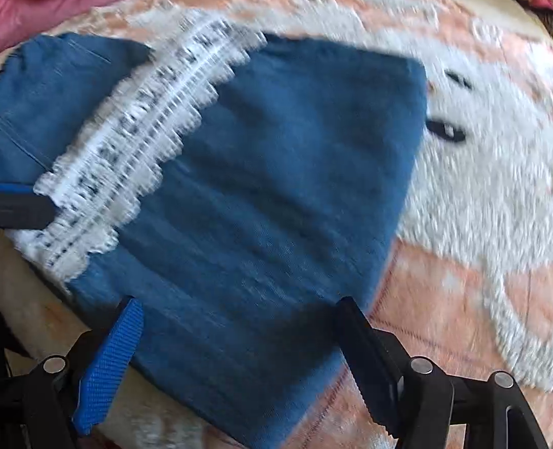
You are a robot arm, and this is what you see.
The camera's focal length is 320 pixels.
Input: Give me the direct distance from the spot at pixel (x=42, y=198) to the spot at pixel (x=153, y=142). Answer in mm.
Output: 65 millimetres
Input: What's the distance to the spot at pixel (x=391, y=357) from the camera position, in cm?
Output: 7.9 centimetres
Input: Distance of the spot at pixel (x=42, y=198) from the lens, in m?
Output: 0.122 metres
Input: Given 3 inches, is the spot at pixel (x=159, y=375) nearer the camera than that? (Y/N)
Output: N
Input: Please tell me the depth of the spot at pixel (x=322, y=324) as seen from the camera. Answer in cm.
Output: 11.4 centimetres
